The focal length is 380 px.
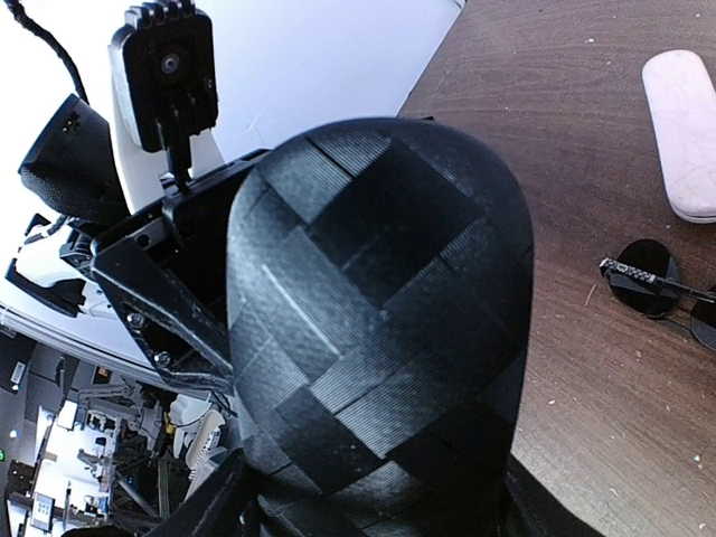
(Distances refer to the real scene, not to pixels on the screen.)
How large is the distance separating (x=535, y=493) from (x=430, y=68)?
709mm

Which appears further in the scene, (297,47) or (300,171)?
(297,47)

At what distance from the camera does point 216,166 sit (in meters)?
0.17

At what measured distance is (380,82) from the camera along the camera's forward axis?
679mm

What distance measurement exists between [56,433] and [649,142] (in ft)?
14.63

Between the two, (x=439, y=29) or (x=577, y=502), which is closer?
(x=577, y=502)

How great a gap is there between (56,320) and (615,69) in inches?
37.45

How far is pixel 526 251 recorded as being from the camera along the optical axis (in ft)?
0.20

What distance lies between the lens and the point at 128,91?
99mm

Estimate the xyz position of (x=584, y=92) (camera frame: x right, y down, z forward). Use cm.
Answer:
(23.6, -18.5, 32.9)

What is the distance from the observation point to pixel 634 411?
7.80 inches

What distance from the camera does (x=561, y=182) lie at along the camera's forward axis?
0.32 metres

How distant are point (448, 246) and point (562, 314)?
0.26 metres

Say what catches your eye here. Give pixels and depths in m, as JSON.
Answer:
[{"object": "black case", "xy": [380, 313], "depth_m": 0.062}]

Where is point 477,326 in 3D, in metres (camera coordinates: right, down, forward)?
(0.019, 0.010, 0.061)

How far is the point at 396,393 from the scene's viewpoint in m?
0.06

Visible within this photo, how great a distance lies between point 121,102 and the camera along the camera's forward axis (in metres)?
0.11

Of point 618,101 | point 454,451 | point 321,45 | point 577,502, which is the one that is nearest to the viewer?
point 454,451
